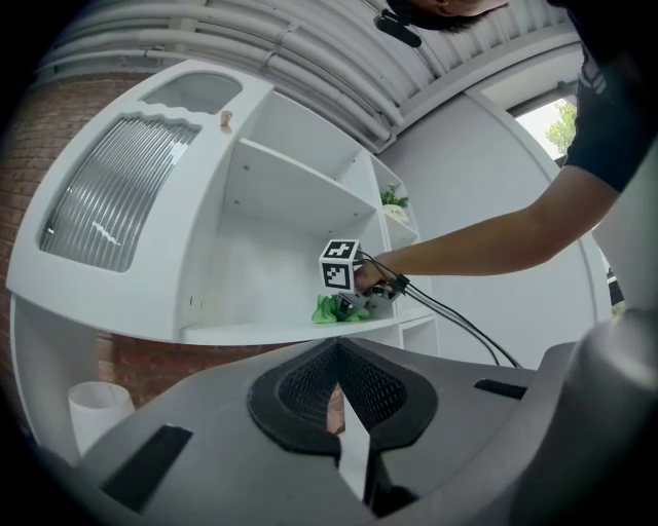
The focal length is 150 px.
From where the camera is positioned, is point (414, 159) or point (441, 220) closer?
point (441, 220)

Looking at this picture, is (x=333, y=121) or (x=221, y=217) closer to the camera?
(x=221, y=217)

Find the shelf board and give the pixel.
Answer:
(258, 332)

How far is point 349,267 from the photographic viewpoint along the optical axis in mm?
264

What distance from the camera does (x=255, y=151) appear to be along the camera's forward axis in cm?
24.4

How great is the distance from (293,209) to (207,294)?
0.318m

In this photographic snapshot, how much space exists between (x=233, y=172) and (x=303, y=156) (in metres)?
0.383

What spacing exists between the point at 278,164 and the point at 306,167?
0.204 ft

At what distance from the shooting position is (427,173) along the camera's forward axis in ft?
3.077

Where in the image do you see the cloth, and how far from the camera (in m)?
(334, 309), 0.361 m

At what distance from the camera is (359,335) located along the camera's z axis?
44.0 centimetres

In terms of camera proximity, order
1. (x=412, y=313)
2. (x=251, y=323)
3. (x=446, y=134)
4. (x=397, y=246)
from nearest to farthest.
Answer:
(x=251, y=323) → (x=412, y=313) → (x=397, y=246) → (x=446, y=134)

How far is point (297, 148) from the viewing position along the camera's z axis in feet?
1.719

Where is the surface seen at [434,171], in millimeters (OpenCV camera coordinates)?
(723, -644, 893)

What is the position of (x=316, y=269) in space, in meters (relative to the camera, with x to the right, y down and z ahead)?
(-0.056, 0.028, 0.540)

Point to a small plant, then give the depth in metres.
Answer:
(393, 198), 0.576 metres

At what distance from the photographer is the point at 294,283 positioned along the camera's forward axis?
47.4cm

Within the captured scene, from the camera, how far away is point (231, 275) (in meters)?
0.362

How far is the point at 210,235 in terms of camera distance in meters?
0.266

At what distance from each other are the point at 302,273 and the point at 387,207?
39.6 cm
